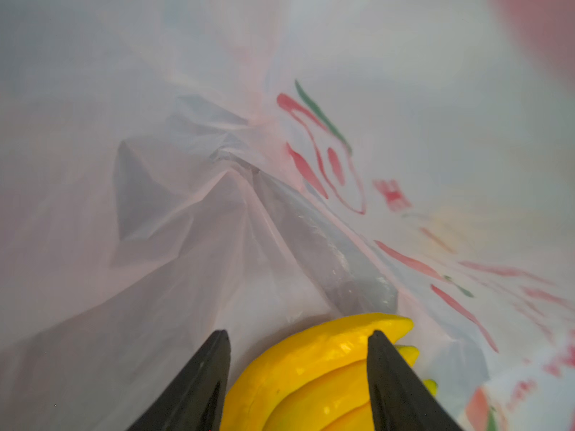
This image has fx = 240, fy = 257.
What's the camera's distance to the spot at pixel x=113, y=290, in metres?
That's 0.196m.
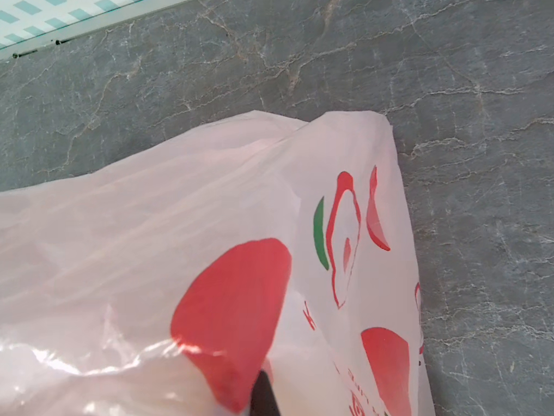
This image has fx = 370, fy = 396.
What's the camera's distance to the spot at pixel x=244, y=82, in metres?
That's 0.405m.
